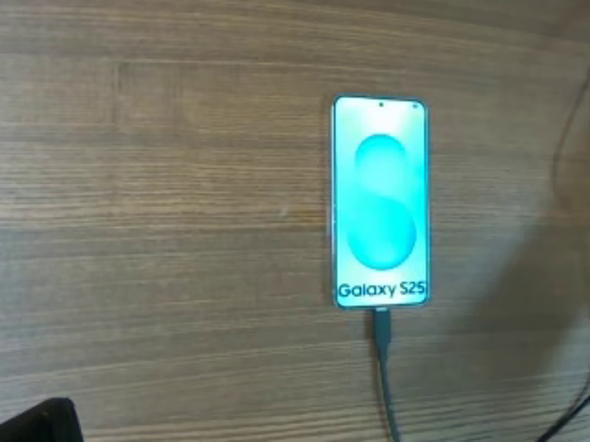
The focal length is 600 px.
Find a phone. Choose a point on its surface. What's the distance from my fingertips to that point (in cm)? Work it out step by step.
Where the fingertips would meet: at (371, 429), depth ≈ 9.5 cm
Phone: at (378, 124), depth ≈ 41.9 cm
Ahead = object depth - fingertip depth = 41.9 - 9.5 = 32.4 cm
Right of the fingertips ≈ 0.2 cm
Down from the fingertips ≈ -10.0 cm
Distance = √(ahead² + right² + down²) = √(32.4² + 0.2² + (-10.0)²) = 33.9 cm
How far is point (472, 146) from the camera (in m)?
0.455
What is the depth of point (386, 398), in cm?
42.2
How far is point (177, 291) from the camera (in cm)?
37.6
